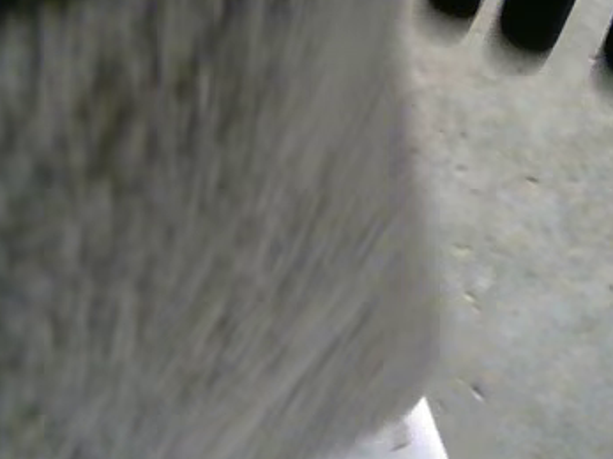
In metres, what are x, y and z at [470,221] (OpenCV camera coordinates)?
(0.121, -0.006, 0.505)

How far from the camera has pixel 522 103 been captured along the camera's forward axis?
0.478 m

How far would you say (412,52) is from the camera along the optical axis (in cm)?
46.5

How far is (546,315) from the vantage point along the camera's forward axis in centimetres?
53.2

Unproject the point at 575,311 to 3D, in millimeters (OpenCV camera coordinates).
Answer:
(209, 64, 532)

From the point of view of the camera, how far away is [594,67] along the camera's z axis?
0.472 m

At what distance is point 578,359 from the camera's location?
54.5cm

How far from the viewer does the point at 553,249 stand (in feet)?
1.690

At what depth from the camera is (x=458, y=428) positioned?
560mm

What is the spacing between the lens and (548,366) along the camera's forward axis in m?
0.546

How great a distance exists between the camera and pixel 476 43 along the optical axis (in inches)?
18.26
